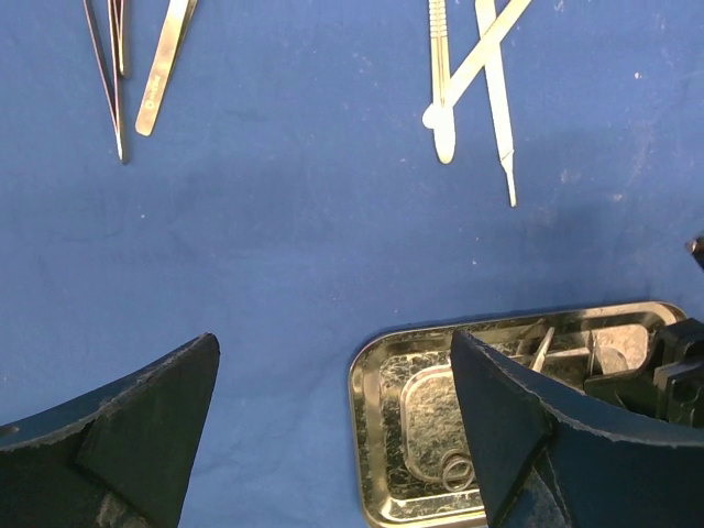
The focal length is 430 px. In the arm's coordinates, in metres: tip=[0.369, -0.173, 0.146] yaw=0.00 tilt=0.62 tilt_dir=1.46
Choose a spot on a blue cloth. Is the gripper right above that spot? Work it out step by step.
Blue cloth: at (287, 219)
Where the gripper would land: (328, 262)
Gap right in the picture ≈ -0.025 m
Gap up in the picture ≈ 0.027 m
Picture right, in the arm's axes = (cos(yaw), sin(yaw)) = (cos(0.00), sin(0.00)) = (1.000, 0.000)
Picture up, in the arm's axes = (-sin(yaw), cos(yaw)) = (0.000, 1.000)
Move = gap right × picture right + gap up × picture up = -0.025 × (1.000, 0.000) + 0.027 × (0.000, 1.000) = (-0.025, 0.027) m
Goal = tip + move = (0.369, -0.173) + (-0.025, 0.027) = (0.344, -0.146) m
Length of the move = √((-0.025)² + 0.027²) = 0.037 m
Lined up (within 0.02 m)? 0.037 ≥ 0.02, so no
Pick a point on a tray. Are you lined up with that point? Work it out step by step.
Tray: at (414, 459)
Where the gripper would land: (328, 262)
Gap right in the picture ≈ 0.061 m
Gap up in the picture ≈ -0.148 m
Picture right, in the arm's axes = (cos(yaw), sin(yaw)) = (cos(0.00), sin(0.00)) = (1.000, 0.000)
Picture up, in the arm's axes = (-sin(yaw), cos(yaw)) = (0.000, 1.000)
Move = gap right × picture right + gap up × picture up = 0.061 × (1.000, 0.000) + (-0.148) × (0.000, 1.000) = (0.061, -0.148) m
Goal = tip + move = (0.369, -0.173) + (0.061, -0.148) = (0.430, -0.321) m
Length of the move = √(0.061² + (-0.148)²) = 0.160 m
Lined up (within 0.02 m)? 0.160 ≥ 0.02, so no
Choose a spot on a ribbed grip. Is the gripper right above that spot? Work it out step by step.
Ribbed grip: at (438, 19)
Where the gripper would land: (328, 262)
Gap right in the picture ≈ 0.064 m
Gap up in the picture ≈ 0.142 m
Picture right, in the arm's axes = (cos(yaw), sin(yaw)) = (cos(0.00), sin(0.00)) = (1.000, 0.000)
Picture up, in the arm's axes = (-sin(yaw), cos(yaw)) = (0.000, 1.000)
Move = gap right × picture right + gap up × picture up = 0.064 × (1.000, 0.000) + 0.142 × (0.000, 1.000) = (0.064, 0.142) m
Goal = tip + move = (0.369, -0.173) + (0.064, 0.142) = (0.433, -0.031) m
Length of the move = √(0.064² + 0.142²) = 0.156 m
Lined up (within 0.02 m)? 0.156 ≥ 0.02, so no
